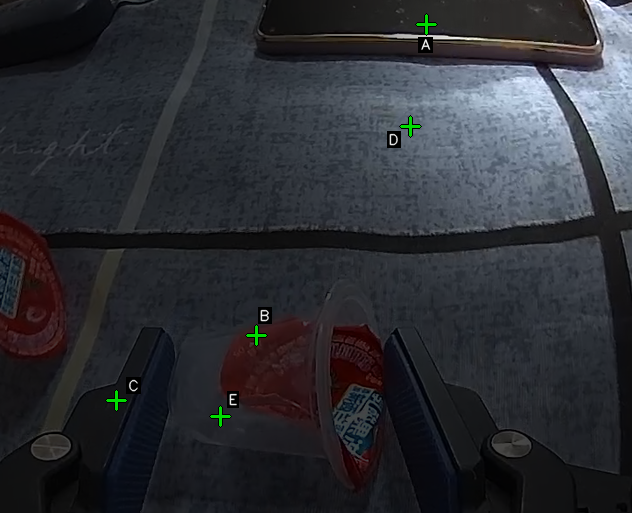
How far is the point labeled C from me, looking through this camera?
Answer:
91 millimetres.
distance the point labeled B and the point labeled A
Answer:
About 165 millimetres.
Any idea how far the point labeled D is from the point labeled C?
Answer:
Roughly 137 millimetres.
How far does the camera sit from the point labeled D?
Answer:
185 millimetres.
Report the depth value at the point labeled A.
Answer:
Somewhere near 215 millimetres.
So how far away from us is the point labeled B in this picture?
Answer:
About 117 millimetres.
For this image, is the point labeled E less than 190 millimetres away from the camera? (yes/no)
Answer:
yes
